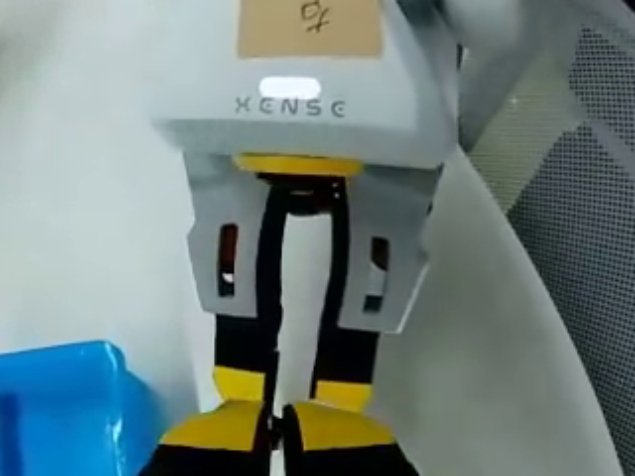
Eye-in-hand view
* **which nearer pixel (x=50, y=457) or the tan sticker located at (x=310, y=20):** The tan sticker located at (x=310, y=20)
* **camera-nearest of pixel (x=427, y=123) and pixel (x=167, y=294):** Pixel (x=427, y=123)
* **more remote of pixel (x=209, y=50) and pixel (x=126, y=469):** Pixel (x=126, y=469)
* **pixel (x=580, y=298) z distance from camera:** 26.8 centimetres
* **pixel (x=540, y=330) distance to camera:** 23.1 centimetres
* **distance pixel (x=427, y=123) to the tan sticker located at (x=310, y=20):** 2.7 centimetres
